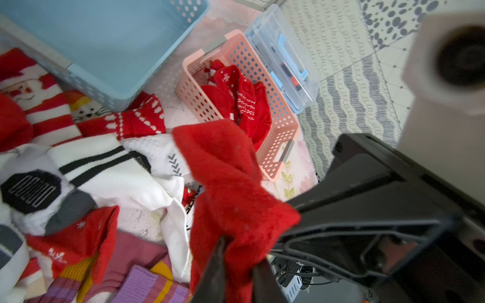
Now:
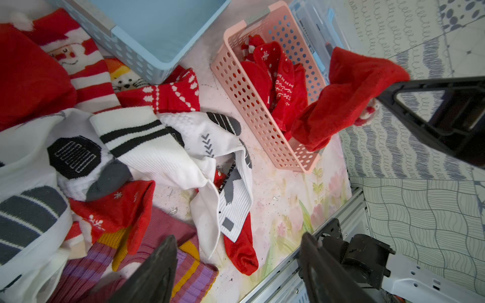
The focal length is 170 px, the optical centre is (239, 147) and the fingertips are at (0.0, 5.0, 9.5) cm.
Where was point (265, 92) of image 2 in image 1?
[227, 111]
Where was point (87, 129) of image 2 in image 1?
[45, 162]
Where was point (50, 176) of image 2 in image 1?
[2, 214]
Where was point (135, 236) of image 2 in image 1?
[98, 265]
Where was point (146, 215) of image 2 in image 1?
[109, 241]
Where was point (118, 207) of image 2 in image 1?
[81, 237]
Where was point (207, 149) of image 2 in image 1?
[174, 169]
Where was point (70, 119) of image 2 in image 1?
[25, 154]
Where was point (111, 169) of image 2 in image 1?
[72, 199]
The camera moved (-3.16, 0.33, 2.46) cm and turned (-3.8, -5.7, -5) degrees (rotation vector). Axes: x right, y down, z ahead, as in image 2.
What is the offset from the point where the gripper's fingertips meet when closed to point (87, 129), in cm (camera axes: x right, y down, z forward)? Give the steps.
Same point in image 1: (45, 162)
Lens distortion: small
Corrected for the turn = (45, 162) rotated by (3.8, 5.7, 5) degrees = (80, 135)
Shift in x = 80 - 87 = -7 px, too small to triangulate
Depth ≈ 20.1 cm
Right of the camera = (x - centre x) × depth / focal length = (87 - 239) × 20.1 / 170 = -18.0 cm
Down from the camera = (y - centre y) × depth / focal length = (129 - 147) × 20.1 / 170 = -2.1 cm
Offset = (right, down, depth) - fingertips = (-18.0, -2.1, 20.1) - (0.0, 5.0, 9.5) = (-18.0, -7.1, 10.6) cm
Would the fingertips close on that exact spot? no
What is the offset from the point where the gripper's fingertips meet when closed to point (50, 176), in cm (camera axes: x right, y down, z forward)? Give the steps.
Same point in image 1: (2, 214)
Lens distortion: small
Corrected for the turn = (2, 214) rotated by (3.8, 5.7, 5) degrees = (46, 177)
Shift in x = 46 - 50 = -4 px, too small to triangulate
Depth ≈ 15.6 cm
Right of the camera ≈ -17.4 cm
Down from the camera ≈ 2.5 cm
Offset = (right, down, depth) - fingertips = (-17.4, 2.5, 15.6) - (0.0, 5.0, 9.5) = (-17.4, -2.5, 6.1) cm
Would the fingertips close on that exact spot? no
